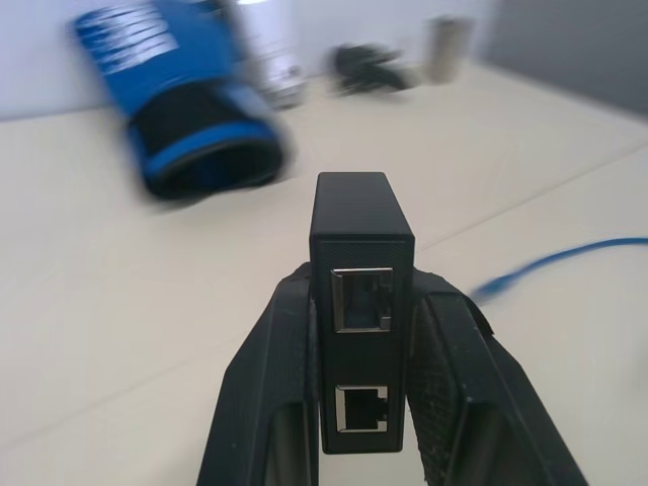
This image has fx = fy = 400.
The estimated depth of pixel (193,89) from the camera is 0.354 m.
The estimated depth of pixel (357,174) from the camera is 0.109 m.
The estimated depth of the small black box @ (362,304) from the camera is 0.075 m.
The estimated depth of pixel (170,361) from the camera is 0.220 m.
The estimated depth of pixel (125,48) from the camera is 0.372 m.
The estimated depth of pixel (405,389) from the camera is 0.081 m.
